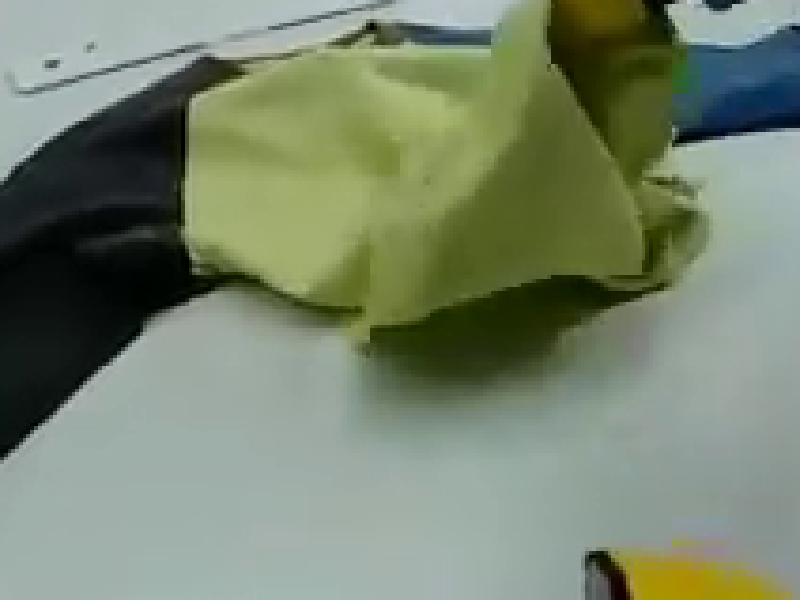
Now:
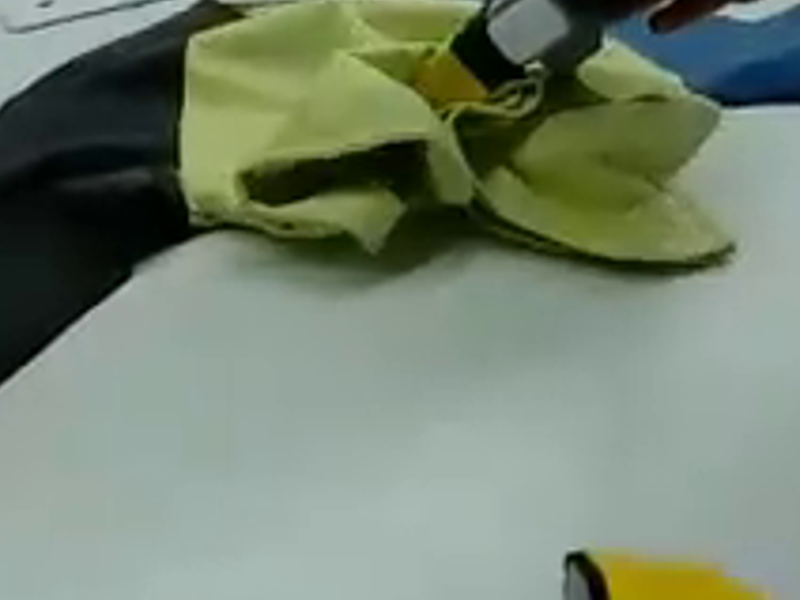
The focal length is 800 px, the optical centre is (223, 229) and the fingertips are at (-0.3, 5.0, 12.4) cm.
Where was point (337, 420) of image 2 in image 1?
[349, 457]
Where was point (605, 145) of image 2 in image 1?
[605, 175]
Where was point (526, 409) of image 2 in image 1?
[533, 433]
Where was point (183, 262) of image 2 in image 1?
[193, 316]
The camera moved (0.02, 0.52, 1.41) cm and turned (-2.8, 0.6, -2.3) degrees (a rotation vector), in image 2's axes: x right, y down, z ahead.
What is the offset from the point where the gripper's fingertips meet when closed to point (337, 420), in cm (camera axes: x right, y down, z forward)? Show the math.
Same point in image 1: (349, 457)
Lens distortion: small
Corrected for the turn = (349, 457) rotated by (2.8, -0.6, 2.3) degrees = (331, 420)
Shift in x = 331 - 337 = -6 px, too small to triangulate
Depth: about 22.7 cm
Right of the camera: about 3.3 cm
Down from the camera: about 5.6 cm
Offset = (right, down, depth) - fingertips = (3.3, 5.6, 22.7) - (-0.3, 5.0, 12.4) = (3.6, 0.6, 10.3) cm
Between the fingers? no
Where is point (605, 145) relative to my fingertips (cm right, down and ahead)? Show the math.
Same point in image 1: (605, 175)
Lens distortion: too large to triangulate
Depth: about 28.7 cm
Right of the camera: about 15.0 cm
Down from the camera: about -3.3 cm
Offset = (right, down, depth) - fingertips = (15.0, -3.3, 28.7) - (-0.3, 5.0, 12.4) = (15.3, -8.3, 16.3) cm
Between the fingers? no
